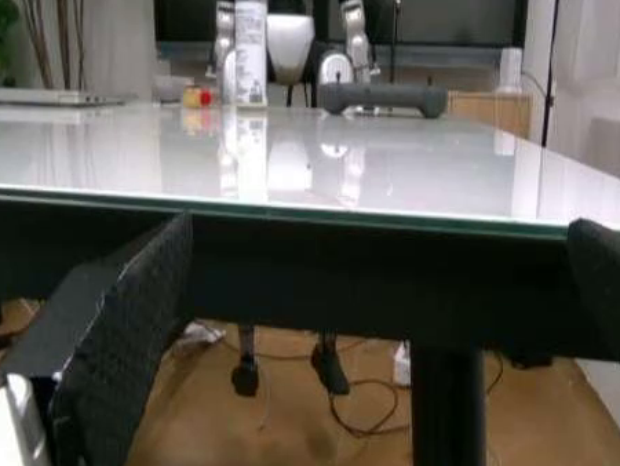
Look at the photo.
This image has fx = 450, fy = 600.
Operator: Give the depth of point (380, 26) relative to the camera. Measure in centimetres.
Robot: 225 centimetres.
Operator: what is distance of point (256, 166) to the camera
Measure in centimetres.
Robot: Somewhere near 28 centimetres.
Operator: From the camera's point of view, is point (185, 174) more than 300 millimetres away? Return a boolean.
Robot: false
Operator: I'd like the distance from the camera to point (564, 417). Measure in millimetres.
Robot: I'd say 1478 millimetres.
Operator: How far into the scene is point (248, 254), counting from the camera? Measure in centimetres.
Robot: Around 20 centimetres.
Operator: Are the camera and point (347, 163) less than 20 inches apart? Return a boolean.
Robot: true
